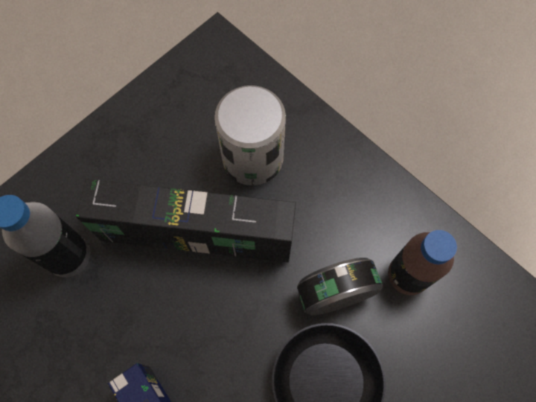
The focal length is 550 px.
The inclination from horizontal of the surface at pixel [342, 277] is 3 degrees.
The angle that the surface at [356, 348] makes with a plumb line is 47 degrees.
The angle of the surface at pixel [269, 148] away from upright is 0 degrees.
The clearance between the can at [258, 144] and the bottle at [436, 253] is 7 inches.
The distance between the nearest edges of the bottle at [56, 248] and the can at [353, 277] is 9 inches.
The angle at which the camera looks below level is 70 degrees.
